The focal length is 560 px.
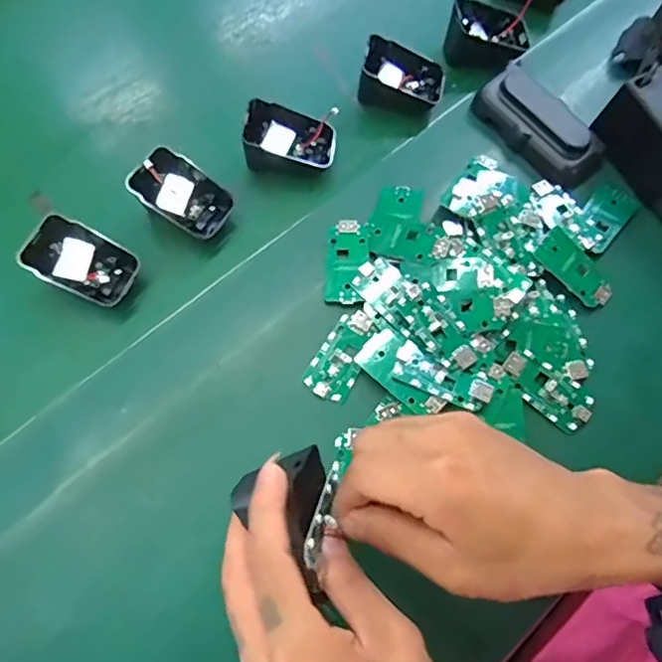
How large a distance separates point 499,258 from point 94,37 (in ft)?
1.85

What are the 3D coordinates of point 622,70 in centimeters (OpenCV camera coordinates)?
(25.6, -22.9, 49.4)

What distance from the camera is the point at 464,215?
40.7 centimetres

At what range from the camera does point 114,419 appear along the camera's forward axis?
363mm

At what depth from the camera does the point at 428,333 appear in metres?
0.37

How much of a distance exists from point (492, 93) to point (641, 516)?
1.074 feet

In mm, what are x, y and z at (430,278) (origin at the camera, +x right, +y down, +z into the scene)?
(70, -36, 392)

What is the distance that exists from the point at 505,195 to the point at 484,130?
7.8 centimetres

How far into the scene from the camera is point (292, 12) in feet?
1.66

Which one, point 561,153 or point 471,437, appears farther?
point 561,153

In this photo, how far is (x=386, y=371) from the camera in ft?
1.20

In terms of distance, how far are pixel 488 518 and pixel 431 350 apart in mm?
149

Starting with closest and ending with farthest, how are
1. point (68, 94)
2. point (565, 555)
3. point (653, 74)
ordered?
point (565, 555) < point (653, 74) < point (68, 94)

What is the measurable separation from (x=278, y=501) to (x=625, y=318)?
0.955ft

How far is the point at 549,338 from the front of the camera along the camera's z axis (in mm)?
388

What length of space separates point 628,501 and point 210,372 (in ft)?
0.82

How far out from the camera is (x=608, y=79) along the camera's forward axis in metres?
0.49

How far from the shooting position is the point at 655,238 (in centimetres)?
43.1

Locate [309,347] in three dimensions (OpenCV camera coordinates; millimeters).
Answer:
(-15, 11, 382)

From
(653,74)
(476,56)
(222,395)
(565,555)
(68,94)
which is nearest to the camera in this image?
(565,555)

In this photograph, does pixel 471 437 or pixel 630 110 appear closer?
pixel 471 437

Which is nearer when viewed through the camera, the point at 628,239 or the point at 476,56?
the point at 628,239

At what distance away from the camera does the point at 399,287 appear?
1.286ft
